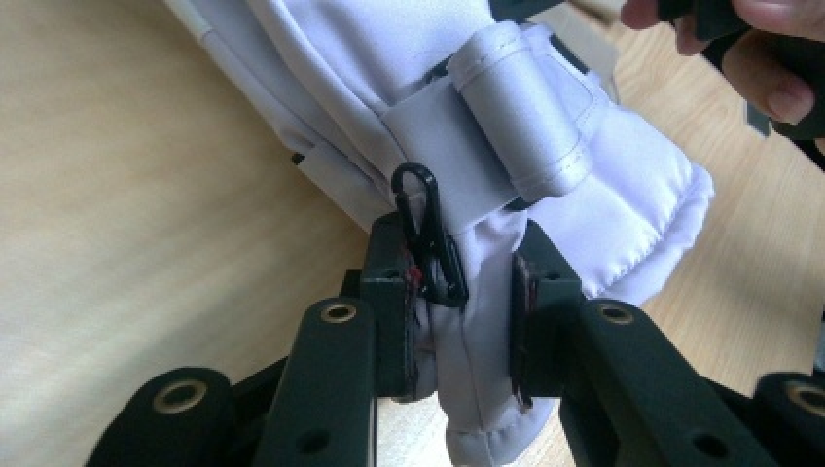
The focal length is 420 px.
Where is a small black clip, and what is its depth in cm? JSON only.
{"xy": [430, 246], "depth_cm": 8.7}
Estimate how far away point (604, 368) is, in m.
0.061
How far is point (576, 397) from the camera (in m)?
0.073
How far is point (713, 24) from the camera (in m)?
0.129
